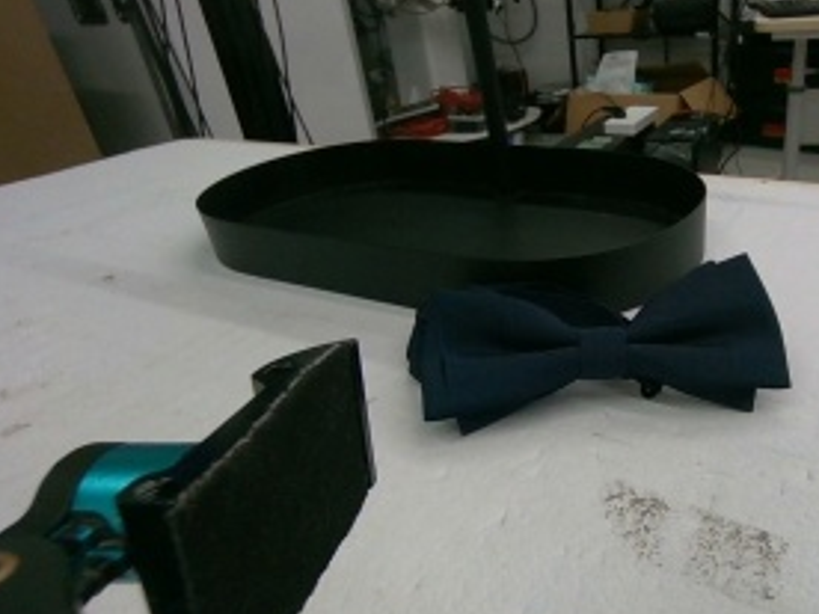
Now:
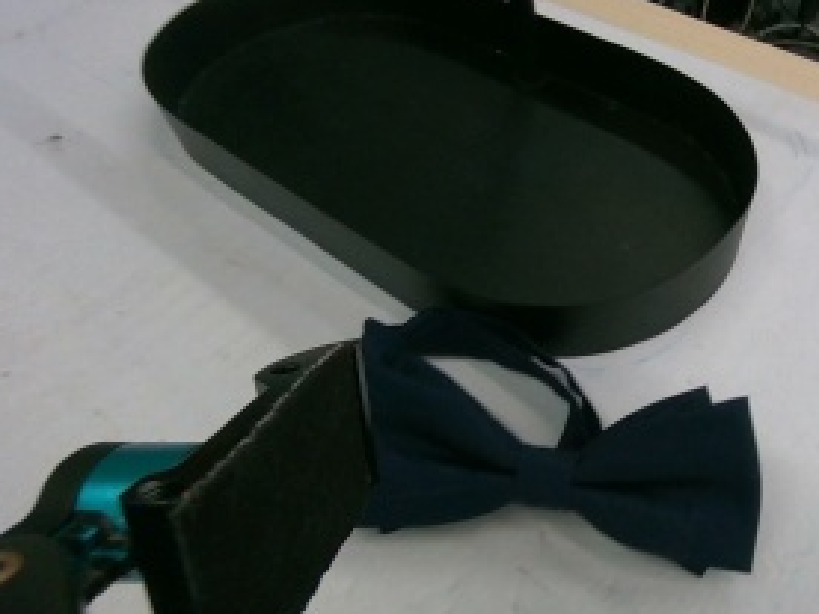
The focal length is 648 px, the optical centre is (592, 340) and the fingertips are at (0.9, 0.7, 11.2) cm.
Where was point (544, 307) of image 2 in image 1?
[569, 259]
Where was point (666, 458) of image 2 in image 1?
[698, 308]
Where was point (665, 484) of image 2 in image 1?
[702, 333]
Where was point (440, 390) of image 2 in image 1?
[504, 297]
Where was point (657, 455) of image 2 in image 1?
[691, 309]
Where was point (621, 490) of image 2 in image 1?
[670, 342]
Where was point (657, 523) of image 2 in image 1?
[704, 358]
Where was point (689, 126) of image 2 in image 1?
[643, 195]
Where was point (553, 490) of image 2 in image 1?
[614, 350]
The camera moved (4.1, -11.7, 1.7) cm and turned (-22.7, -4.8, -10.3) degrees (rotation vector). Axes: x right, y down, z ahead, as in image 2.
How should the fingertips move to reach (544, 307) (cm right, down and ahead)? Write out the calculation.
In image 1: (569, 259)
Lens distortion: small
Corrected for the turn = (569, 259) rotated by (22.7, 4.8, 10.3) degrees = (667, -29)
Parallax in y = -29 − 307 = -336 px
Pixels from centre = -29 − 340 = -369 px
Depth = (focal length × move down − pixels from centre × move ahead) / parallax = (648 × (-11.7) − (-369) × 1.7) / (-336) = (-7581.6 − (-627.3)) / (-336) = -6954.3 / (-336) = 20.7 cm
Right of the camera = (x − centre x) × depth / focal length = (544 − 592) × 20.7 / 648 = -1.5 cm
Down from the camera = (y − centre y) × depth / focal length = (307 − 340) × 20.7 / 648 = -1.1 cm
From the fingertips = (right, down, depth) − fingertips = (-1.5, -1.1, 20.7) − (0.9, 0.7, 11.2) = (-2.4, -1.8, 9.5) cm
Would closing now pinch that exact spot? no
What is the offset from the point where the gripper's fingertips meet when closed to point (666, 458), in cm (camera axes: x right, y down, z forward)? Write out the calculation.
In image 1: (698, 308)
Lens distortion: small
Corrected for the turn = (698, 308) rotated by (22.7, 4.8, 10.3) degrees = (798, 57)
Parallax in y = 57 − 458 = -401 px
Pixels from centre = 57 − 340 = -283 px
Depth = (focal length × move down − pixels from centre × move ahead) / parallax = (648 × (-11.7) − (-283) × 1.7) / (-401) = (-7581.6 − (-481.1)) / (-401) = -7100.5 / (-401) = 17.7 cm
Right of the camera = (x − centre x) × depth / focal length = (666 − 592) × 17.7 / 648 = 2.0 cm
Down from the camera = (y − centre y) × depth / focal length = (458 − 340) × 17.7 / 648 = 3.2 cm
From the fingertips = (right, down, depth) − fingertips = (2.0, 3.2, 17.7) − (0.9, 0.7, 11.2) = (1.1, 2.5, 6.5) cm
Would closing now pinch that exact spot? no
